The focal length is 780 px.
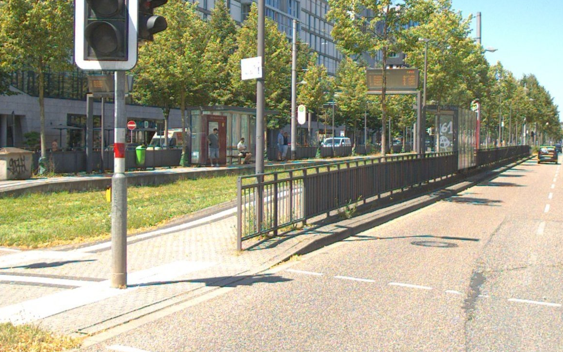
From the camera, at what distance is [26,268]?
10015 mm

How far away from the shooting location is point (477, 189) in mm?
29512

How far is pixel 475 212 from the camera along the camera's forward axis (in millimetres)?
19728

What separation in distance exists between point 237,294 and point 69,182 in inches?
688

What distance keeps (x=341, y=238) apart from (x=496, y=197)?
1462 cm

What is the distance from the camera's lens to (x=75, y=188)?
2264 centimetres

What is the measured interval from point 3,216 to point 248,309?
32.7 feet

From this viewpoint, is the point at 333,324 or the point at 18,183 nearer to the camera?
the point at 333,324

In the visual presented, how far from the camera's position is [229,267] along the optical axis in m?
10.1

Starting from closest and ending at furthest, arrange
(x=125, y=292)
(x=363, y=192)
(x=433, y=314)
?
(x=433, y=314), (x=125, y=292), (x=363, y=192)

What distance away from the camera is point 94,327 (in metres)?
6.32

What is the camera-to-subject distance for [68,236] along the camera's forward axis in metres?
12.7

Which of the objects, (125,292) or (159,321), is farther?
(125,292)

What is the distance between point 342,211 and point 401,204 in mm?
4082

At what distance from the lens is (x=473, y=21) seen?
101ft

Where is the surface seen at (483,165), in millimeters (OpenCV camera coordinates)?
(9168, -434, 35161)

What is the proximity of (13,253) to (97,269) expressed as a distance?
2.29 meters

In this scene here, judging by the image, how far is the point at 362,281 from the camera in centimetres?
932

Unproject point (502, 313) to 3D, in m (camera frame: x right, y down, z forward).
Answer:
(2.19, 1.30, 7.75)

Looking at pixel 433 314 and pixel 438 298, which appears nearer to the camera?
pixel 433 314

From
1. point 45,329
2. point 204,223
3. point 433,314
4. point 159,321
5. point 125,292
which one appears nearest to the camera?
point 45,329

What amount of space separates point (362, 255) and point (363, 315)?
4197 millimetres

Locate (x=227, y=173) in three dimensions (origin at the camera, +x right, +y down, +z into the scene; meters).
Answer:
(-2.23, -0.10, 32.57)
